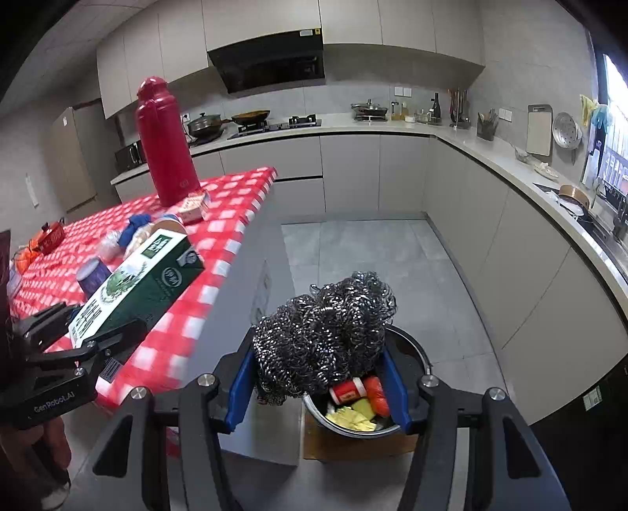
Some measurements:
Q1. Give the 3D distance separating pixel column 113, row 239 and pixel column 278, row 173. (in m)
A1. 1.500m

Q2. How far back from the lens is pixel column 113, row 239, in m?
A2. 0.391m

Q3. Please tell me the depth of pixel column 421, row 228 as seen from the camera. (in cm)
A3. 186.6cm

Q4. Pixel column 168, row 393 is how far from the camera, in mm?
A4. 66mm

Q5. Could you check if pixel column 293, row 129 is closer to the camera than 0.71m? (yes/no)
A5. no

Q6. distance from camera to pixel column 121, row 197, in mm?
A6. 1774mm

